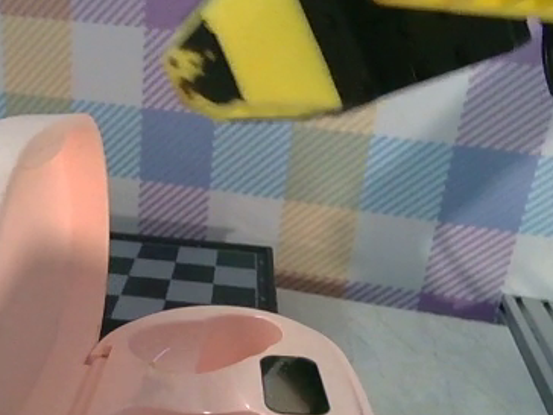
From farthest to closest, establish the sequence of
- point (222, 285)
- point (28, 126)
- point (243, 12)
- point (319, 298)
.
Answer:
point (319, 298)
point (222, 285)
point (243, 12)
point (28, 126)

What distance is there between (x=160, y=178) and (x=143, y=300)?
24.3cm

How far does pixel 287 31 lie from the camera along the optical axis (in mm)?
192

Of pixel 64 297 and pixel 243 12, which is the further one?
pixel 243 12

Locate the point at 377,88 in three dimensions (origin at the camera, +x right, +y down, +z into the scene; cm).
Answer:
(3.4, -4.0, 21.3)

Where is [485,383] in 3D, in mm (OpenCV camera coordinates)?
(181, 154, 526)

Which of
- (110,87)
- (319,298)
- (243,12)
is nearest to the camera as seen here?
(243,12)

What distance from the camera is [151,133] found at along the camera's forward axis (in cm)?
70.3

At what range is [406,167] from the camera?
68.0 cm

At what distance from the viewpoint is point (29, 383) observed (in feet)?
0.233

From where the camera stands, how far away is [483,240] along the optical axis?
69.3cm

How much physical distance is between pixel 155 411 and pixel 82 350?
0.088ft

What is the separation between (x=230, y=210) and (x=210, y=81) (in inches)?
21.58

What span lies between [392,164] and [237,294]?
0.250 m

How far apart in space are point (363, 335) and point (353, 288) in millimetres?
151

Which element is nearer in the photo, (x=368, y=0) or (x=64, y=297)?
(x=64, y=297)

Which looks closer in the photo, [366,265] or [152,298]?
[152,298]

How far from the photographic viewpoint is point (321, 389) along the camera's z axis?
0.076m

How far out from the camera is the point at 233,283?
0.556 m

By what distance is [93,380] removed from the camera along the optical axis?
74 mm

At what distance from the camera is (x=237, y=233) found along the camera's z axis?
0.725 m

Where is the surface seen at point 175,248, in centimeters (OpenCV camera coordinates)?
(-10.6, 4.3, 61.8)
